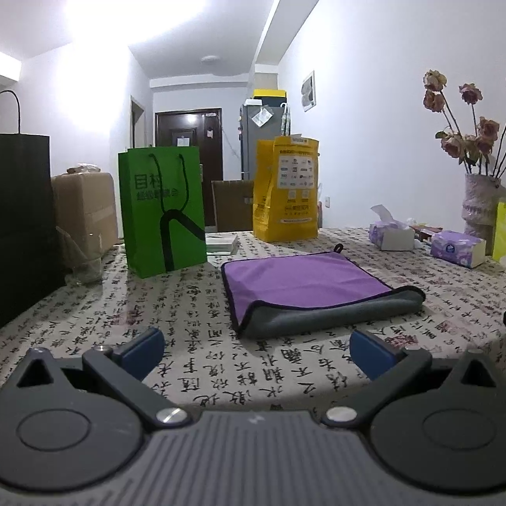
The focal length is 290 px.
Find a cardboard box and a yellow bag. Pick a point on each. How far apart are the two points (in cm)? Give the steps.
Cardboard box: at (84, 210), depth ≈ 56.8 cm
Yellow bag: at (287, 190), depth ≈ 80.3 cm
Gap in the image plane ≈ 48.2 cm
Depth gap = 80.3 − 56.8 = 23.5 cm
Straight-line distance = √(gap in the image plane² + depth gap²) = √(48.2² + 23.5²) = 53.6 cm
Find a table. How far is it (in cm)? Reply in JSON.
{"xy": [189, 331], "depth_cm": 37.5}
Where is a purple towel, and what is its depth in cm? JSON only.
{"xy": [298, 282], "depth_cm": 53.0}
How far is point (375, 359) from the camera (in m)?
0.110
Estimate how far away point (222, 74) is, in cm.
415.1
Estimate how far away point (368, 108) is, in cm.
145.6
